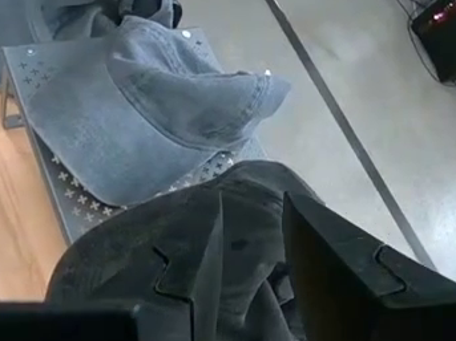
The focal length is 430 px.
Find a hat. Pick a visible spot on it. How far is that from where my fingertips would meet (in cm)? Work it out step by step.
Where the fingertips would meet: pixel (258, 206), depth ≈ 10.9 cm
Hat: pixel (138, 110), depth ≈ 32.9 cm
Ahead = object depth - fingertip depth = 32.9 - 10.9 = 22.0 cm
Right of the fingertips ≈ -7.0 cm
Down from the fingertips ≈ -3.6 cm
Distance = √(ahead² + right² + down²) = √(22.0² + (-7.0)² + (-3.6)²) = 23.4 cm
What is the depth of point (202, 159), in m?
0.331
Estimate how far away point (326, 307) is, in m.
0.076
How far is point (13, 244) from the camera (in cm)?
43.5
